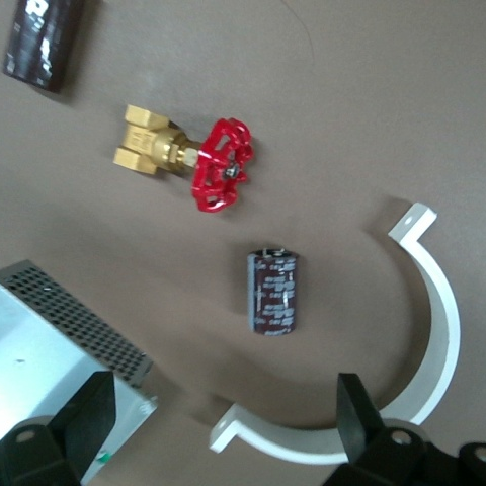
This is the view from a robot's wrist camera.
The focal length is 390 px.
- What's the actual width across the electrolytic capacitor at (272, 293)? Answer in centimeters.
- 2.7 centimeters.
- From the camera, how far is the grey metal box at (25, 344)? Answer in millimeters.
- 226 millimeters.
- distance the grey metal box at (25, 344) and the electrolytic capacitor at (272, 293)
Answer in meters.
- 0.146 meters.
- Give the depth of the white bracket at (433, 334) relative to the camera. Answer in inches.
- 9.8 inches.
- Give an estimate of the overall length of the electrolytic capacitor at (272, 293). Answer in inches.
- 2.0 inches.
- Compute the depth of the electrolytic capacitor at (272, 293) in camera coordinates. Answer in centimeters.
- 22.7 centimeters.
